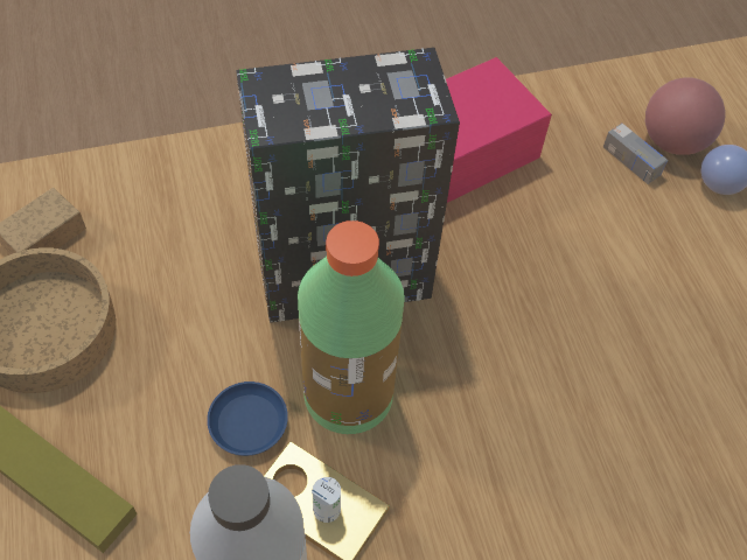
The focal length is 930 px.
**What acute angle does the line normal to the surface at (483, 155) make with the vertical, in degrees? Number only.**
90

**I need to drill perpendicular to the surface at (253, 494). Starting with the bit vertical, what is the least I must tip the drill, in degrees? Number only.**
0

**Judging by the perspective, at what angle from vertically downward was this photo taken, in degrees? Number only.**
33

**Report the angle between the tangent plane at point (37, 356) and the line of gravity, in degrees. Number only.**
90

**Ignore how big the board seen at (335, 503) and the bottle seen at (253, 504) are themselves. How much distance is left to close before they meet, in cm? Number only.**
1.3

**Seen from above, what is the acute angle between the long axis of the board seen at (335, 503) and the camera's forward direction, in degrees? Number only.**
60

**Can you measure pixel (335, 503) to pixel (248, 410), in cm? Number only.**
11.3

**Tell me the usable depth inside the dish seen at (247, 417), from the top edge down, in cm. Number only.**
0.8

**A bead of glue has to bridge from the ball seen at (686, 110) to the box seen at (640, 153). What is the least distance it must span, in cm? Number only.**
0.7

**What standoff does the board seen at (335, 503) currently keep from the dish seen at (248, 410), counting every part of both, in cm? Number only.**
0.7

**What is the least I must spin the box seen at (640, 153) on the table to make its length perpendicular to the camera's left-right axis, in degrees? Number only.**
42

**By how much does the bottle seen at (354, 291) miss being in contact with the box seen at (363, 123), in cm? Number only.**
3.7

